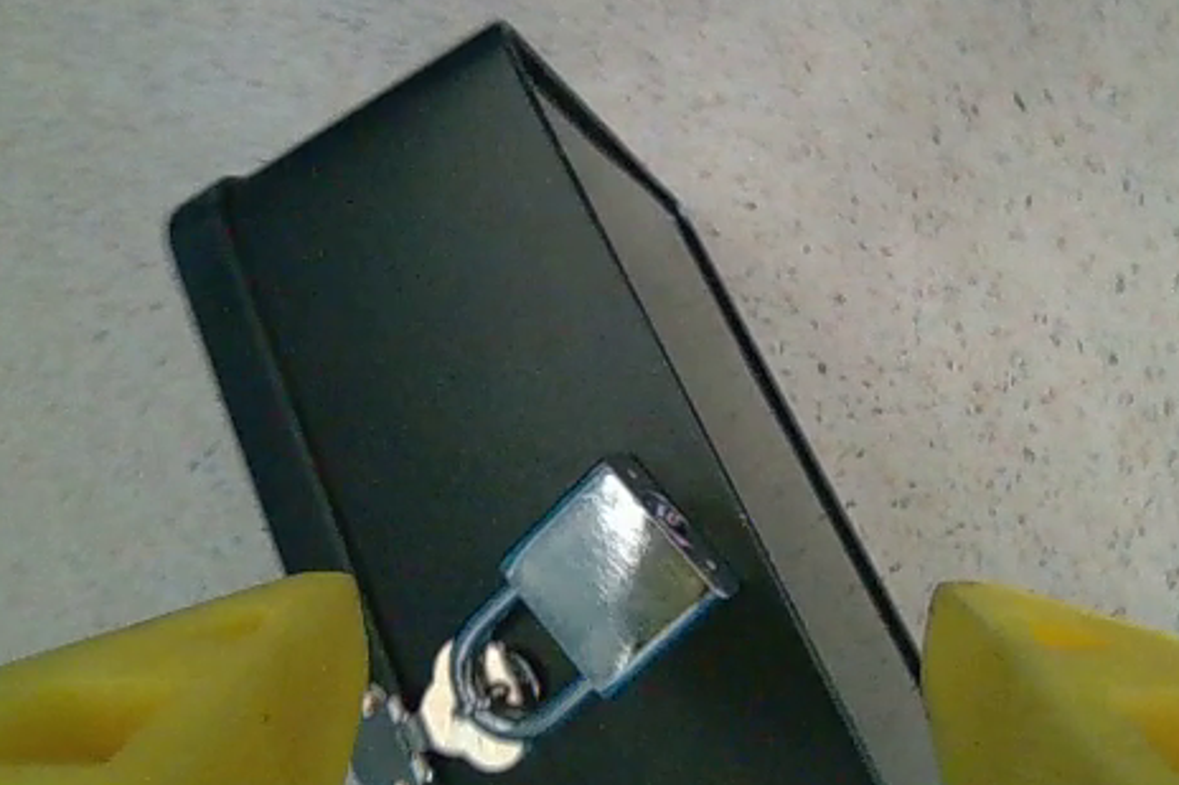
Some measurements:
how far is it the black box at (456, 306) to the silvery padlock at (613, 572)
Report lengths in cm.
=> 6.0 centimetres.
